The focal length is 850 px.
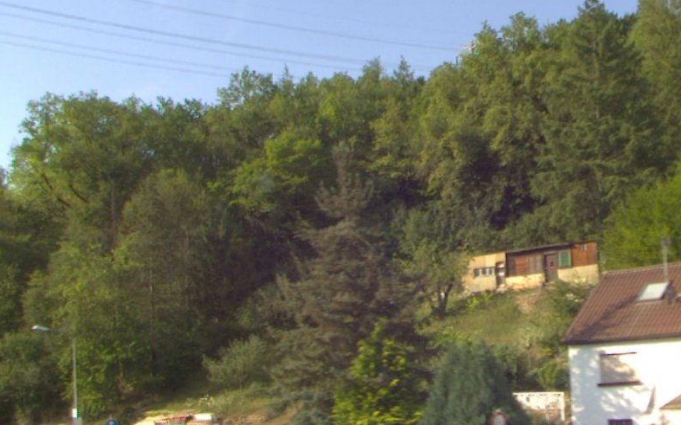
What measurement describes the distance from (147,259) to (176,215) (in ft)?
18.1

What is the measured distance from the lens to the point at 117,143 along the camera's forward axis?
77735 mm

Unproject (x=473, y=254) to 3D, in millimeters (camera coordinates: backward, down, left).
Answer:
(-57458, 2724, -9076)

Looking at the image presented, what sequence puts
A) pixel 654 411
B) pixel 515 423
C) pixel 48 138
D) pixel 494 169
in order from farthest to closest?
pixel 48 138, pixel 494 169, pixel 654 411, pixel 515 423

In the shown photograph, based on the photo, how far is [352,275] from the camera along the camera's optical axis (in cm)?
3283

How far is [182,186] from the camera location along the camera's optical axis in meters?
67.4

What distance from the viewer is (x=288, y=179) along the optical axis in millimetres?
73268

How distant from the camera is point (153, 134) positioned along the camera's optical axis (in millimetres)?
77360

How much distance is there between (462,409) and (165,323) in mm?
36233

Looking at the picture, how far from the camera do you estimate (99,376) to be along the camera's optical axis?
189 ft

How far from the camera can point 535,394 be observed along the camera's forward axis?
38183 mm

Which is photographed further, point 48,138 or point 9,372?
point 48,138

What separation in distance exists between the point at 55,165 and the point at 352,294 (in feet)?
153

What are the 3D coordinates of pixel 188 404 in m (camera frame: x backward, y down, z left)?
(-55.65, 11.98, 9.70)

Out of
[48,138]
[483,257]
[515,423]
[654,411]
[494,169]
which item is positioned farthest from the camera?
[48,138]

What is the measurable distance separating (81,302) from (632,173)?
3630cm

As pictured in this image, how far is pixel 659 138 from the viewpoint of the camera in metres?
50.7

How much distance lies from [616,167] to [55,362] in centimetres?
3950

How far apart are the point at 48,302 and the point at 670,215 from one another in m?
42.7

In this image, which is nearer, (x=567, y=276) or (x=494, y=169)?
(x=567, y=276)

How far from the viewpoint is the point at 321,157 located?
249 ft

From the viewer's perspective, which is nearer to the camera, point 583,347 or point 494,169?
point 583,347

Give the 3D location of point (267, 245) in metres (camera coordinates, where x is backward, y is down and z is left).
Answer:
(-72.85, 2.76, 5.98)
